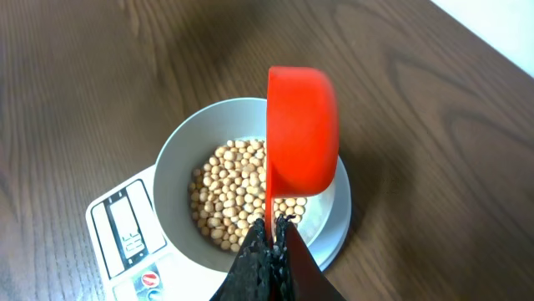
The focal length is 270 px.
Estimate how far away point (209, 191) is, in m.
0.210
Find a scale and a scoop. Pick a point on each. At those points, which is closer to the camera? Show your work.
Scale: pixel (147, 272), depth: about 21.8 cm
Scoop: pixel (303, 128), depth: about 10.5 cm
Comparison: 10.5 < 21.8
Closer to the camera: scoop
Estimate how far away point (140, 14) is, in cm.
37.1
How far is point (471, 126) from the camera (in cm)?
27.2
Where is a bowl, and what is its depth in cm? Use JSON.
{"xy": [230, 120], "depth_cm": 21.3}
